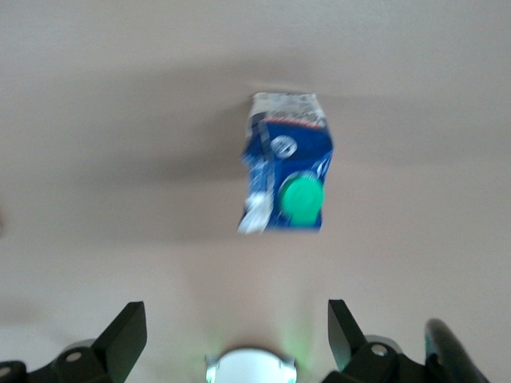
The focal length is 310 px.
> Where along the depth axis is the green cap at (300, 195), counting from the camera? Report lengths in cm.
~22.8 cm
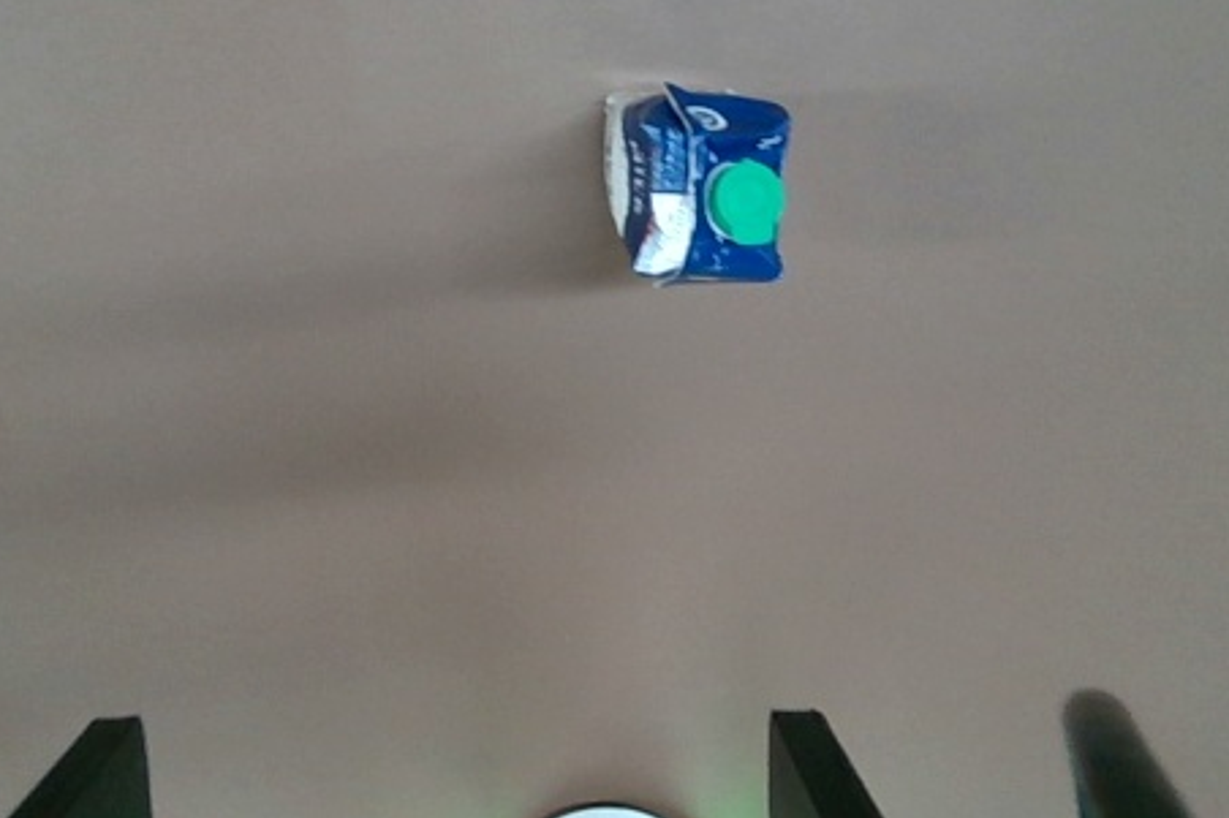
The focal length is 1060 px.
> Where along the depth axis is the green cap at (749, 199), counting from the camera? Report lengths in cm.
~44.0 cm
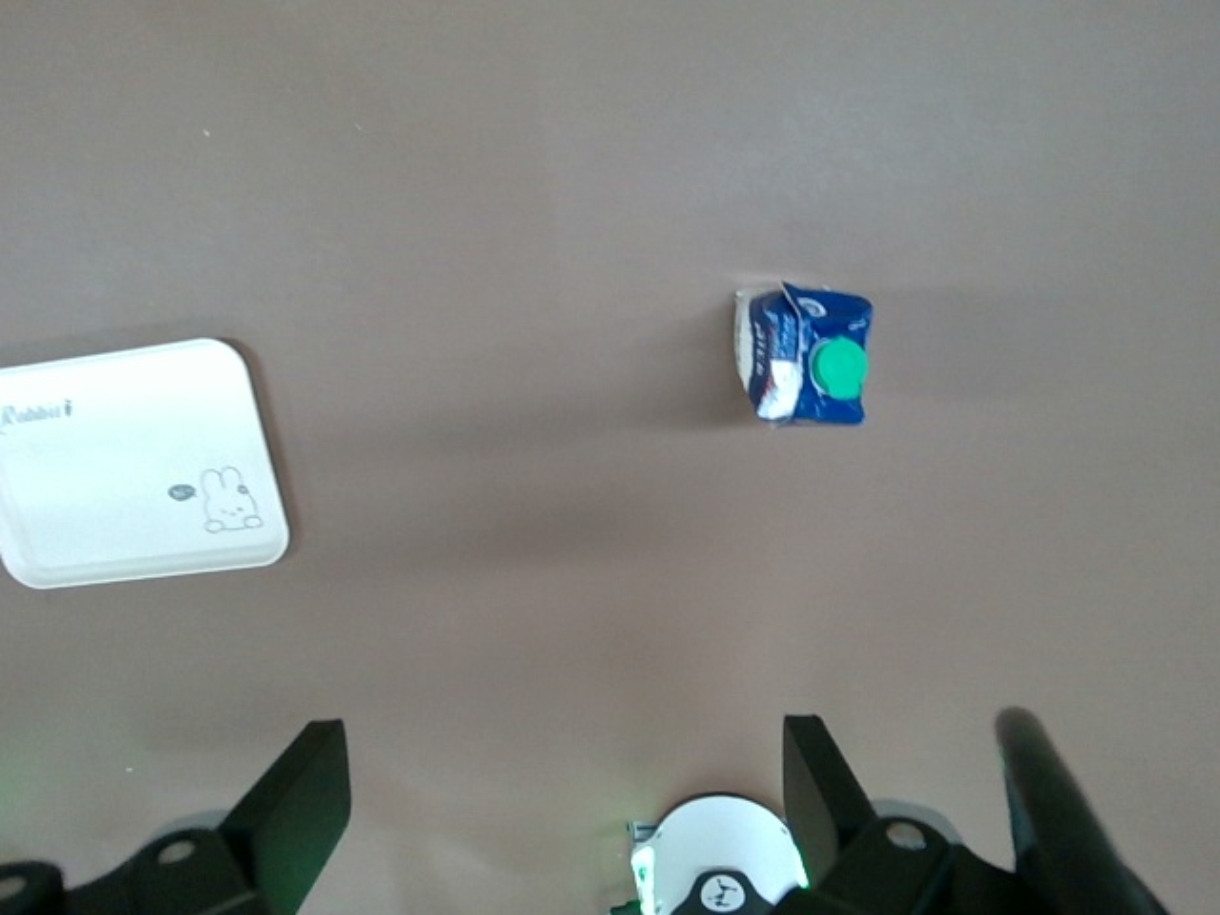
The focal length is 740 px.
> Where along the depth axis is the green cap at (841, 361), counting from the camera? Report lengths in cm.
~42.9 cm
